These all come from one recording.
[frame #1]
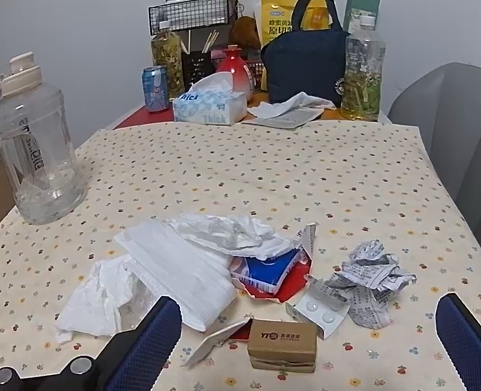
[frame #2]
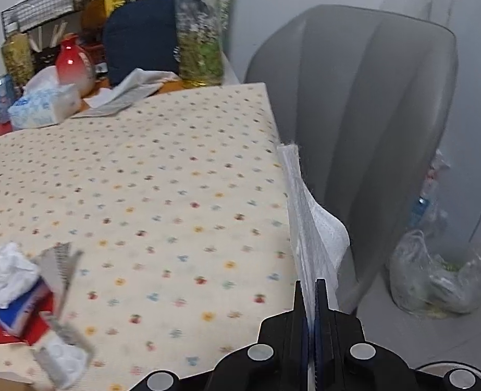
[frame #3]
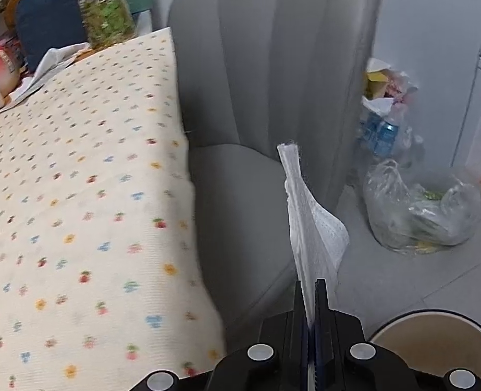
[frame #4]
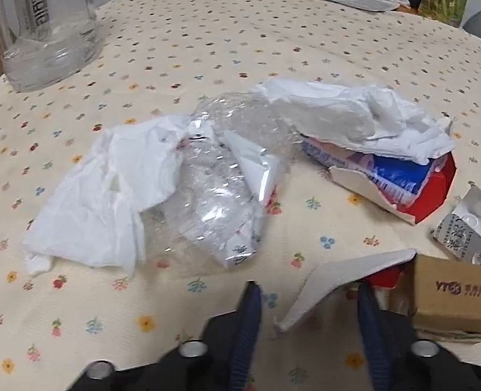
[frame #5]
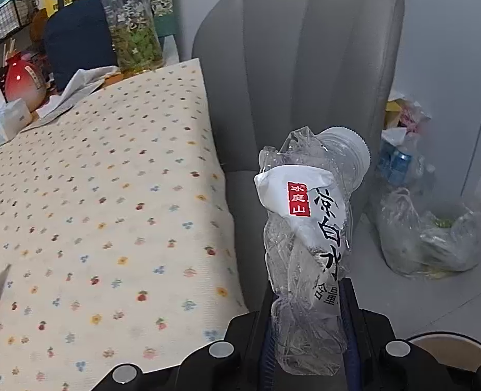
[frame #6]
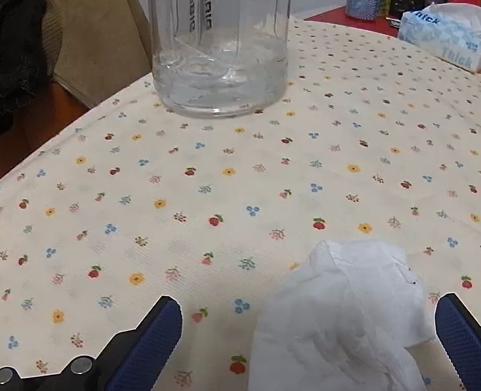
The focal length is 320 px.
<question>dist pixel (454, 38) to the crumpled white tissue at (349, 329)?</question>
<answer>Approximately 0.449 m.</answer>
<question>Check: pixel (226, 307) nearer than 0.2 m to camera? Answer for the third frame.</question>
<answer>Nope.</answer>
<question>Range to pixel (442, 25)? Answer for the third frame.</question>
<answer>Estimated at 0.673 m.</answer>
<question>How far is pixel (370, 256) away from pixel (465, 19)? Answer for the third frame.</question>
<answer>Straight line: 0.765 m.</answer>
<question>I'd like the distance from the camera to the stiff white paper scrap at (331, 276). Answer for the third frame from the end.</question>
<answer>Maybe 0.115 m.</answer>
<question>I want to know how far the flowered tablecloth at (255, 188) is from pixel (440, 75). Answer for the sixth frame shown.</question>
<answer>Looks like 0.318 m.</answer>
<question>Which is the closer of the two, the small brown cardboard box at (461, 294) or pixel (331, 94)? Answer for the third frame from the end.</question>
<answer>Looks like the small brown cardboard box at (461, 294).</answer>
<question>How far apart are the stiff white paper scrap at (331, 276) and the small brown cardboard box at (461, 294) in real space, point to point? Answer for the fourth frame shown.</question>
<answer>Straight line: 0.052 m.</answer>
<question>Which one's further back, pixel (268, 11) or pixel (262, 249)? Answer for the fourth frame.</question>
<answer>Pixel (268, 11) is more distant.</answer>
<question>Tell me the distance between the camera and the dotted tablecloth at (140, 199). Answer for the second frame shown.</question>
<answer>0.315 m from the camera.</answer>
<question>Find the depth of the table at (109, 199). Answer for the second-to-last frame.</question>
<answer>The camera is 0.274 m from the table at (109, 199).</answer>
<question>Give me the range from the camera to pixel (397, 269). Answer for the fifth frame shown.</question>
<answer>0.917 m or so.</answer>
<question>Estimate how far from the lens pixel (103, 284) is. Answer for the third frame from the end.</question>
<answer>Close to 0.137 m.</answer>
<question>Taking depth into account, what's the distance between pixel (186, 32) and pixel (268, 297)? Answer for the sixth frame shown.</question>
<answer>Just about 0.188 m.</answer>
